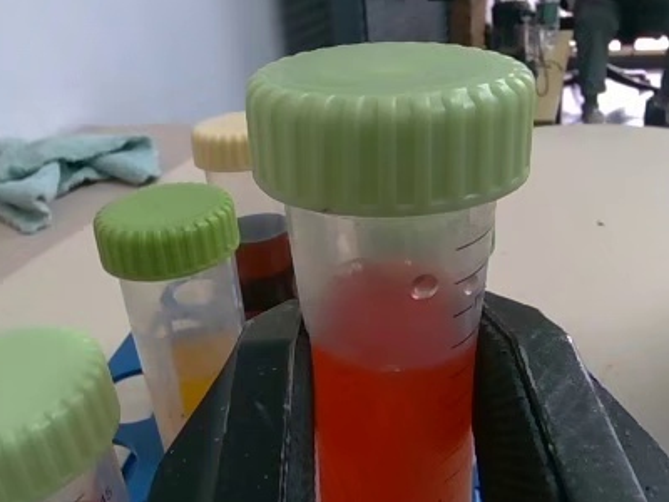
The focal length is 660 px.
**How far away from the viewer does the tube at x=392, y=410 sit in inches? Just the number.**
3.2

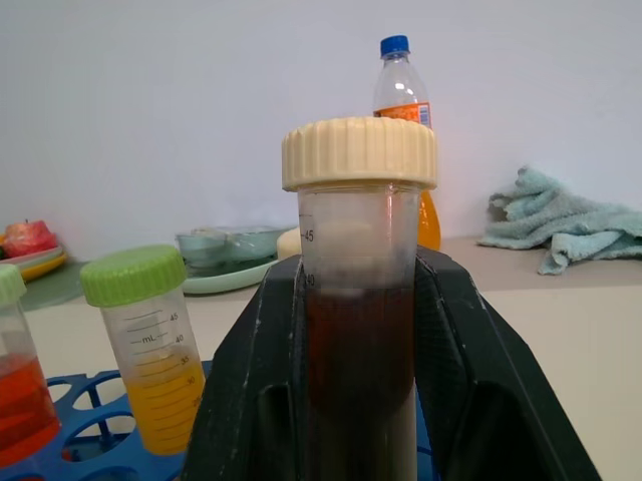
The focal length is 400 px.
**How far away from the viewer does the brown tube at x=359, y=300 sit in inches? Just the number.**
3.0

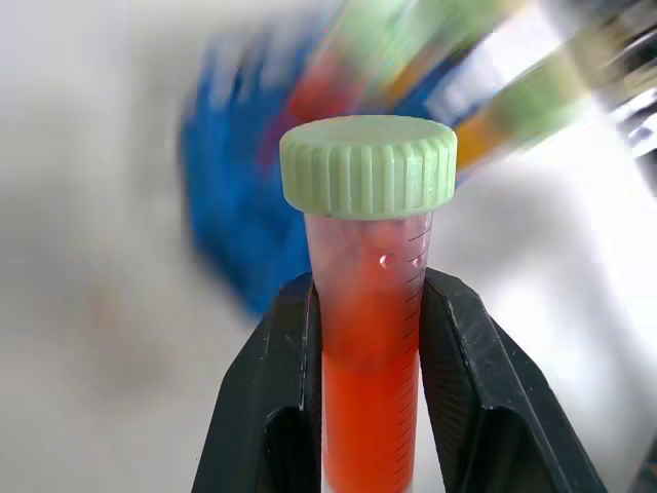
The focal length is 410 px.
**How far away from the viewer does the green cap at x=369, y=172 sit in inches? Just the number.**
2.7

